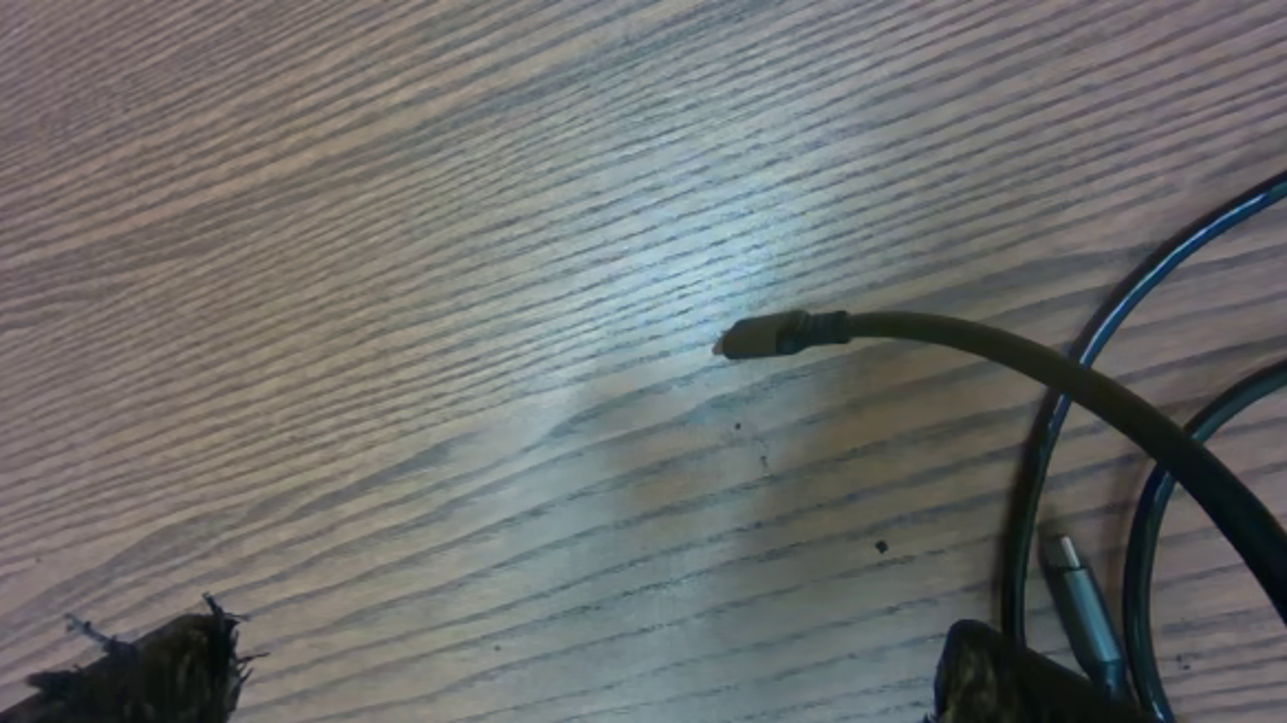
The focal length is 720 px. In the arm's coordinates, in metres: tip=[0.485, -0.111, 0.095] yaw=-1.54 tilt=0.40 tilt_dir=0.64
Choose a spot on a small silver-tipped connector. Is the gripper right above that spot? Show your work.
Small silver-tipped connector: at (1072, 585)
Where the gripper would land: (682, 486)
Gap right in the picture: about 0.092 m
Gap up in the picture: about -0.017 m
Picture right, in the arm's axes = (cos(yaw), sin(yaw)) = (cos(-1.54), sin(-1.54)) = (0.031, -1.000)
Picture up, in the arm's axes = (-sin(yaw), cos(yaw)) = (1.000, 0.031)
Move = gap right * picture right + gap up * picture up = 0.092 * (0.031, -1.000) + (-0.017) * (1.000, 0.031) = (-0.014, -0.093) m
Target = tip + move = (0.485, -0.111) + (-0.014, -0.093) = (0.471, -0.204) m
Distance to move = sqrt((-0.014)^2 + (-0.093)^2) = 0.094 m
Lined up (within 0.02 m)? 0.094 >= 0.02, so no
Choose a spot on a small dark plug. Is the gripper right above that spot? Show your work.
Small dark plug: at (750, 338)
Where the gripper would land: (682, 486)
Gap right in the picture: about 0.016 m
Gap up in the picture: about 0.040 m
Picture right, in the arm's axes = (cos(yaw), sin(yaw)) = (cos(-1.54), sin(-1.54)) = (0.031, -1.000)
Picture up, in the arm's axes = (-sin(yaw), cos(yaw)) = (1.000, 0.031)
Move = gap right * picture right + gap up * picture up = 0.016 * (0.031, -1.000) + 0.040 * (1.000, 0.031) = (0.040, -0.015) m
Target = tip + move = (0.485, -0.111) + (0.040, -0.015) = (0.525, -0.126) m
Distance to move = sqrt(0.040^2 + (-0.015)^2) = 0.043 m
Lined up (within 0.02 m)? 0.043 >= 0.02, so no
